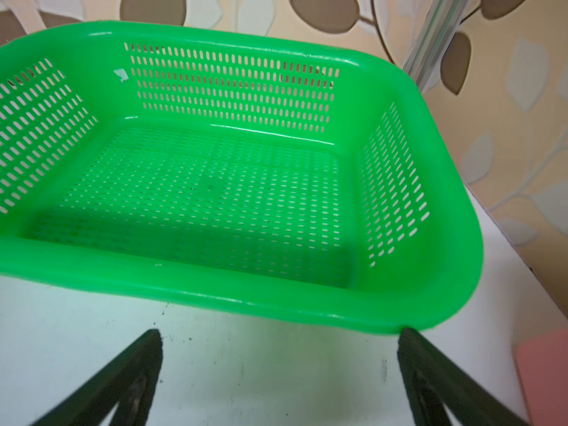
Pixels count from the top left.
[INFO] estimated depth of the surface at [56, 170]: 24 cm
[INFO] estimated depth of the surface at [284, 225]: 24 cm
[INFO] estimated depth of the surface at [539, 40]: 25 cm
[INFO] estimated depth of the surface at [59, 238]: 21 cm
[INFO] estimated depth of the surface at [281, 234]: 23 cm
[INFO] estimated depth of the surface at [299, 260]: 22 cm
